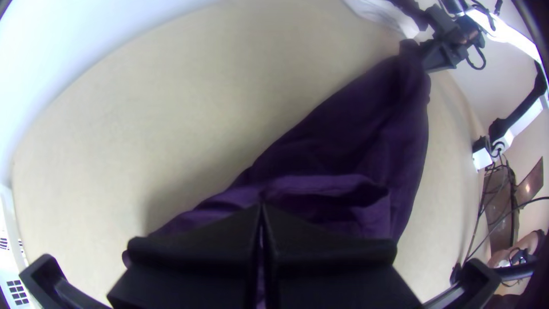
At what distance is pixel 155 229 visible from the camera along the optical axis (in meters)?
0.174

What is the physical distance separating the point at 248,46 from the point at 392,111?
0.236 meters

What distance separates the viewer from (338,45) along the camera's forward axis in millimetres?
306

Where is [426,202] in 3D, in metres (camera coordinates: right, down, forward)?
(0.263, 0.071, 0.223)

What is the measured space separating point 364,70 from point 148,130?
353 millimetres

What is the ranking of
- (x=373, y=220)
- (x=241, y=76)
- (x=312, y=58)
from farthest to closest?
(x=312, y=58), (x=241, y=76), (x=373, y=220)

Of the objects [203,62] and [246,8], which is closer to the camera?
[203,62]

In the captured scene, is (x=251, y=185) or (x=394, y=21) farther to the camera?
(x=394, y=21)

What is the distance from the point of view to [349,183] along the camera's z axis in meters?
0.166

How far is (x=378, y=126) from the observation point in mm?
217

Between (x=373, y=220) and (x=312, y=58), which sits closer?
(x=373, y=220)

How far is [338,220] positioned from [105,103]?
0.326 metres

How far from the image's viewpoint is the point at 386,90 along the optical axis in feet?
0.827

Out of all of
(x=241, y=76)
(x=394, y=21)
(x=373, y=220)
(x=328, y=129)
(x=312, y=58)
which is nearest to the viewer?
(x=373, y=220)

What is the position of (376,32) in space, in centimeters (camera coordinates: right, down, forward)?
(29.3, -31.8, 36.2)

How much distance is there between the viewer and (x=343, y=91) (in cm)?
25.1

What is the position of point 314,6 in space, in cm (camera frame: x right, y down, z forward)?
(12.8, -36.5, 35.6)

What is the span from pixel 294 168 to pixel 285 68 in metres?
0.162

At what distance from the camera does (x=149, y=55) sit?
246 millimetres

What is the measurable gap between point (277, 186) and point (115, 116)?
0.226 metres

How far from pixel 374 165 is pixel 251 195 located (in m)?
0.134

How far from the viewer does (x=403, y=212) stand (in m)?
0.174

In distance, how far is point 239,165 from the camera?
20.8cm
